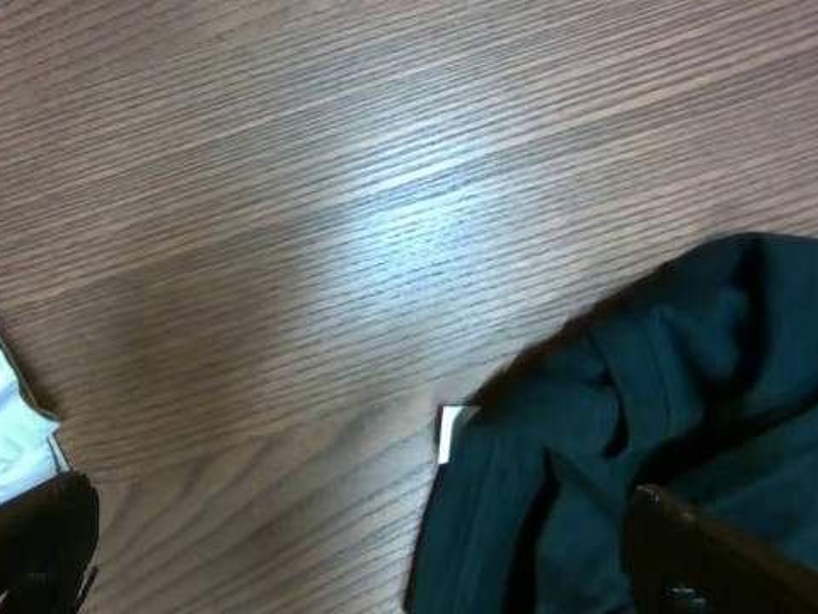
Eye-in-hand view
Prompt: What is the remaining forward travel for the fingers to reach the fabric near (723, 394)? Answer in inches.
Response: 4.8

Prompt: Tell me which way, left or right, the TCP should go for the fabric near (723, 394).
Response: right

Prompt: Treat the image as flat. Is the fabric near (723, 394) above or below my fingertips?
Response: above

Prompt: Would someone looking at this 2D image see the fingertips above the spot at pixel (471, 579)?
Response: yes

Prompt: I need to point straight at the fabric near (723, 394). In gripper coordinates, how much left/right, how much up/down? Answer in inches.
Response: right: 6.0 / down: 2.5

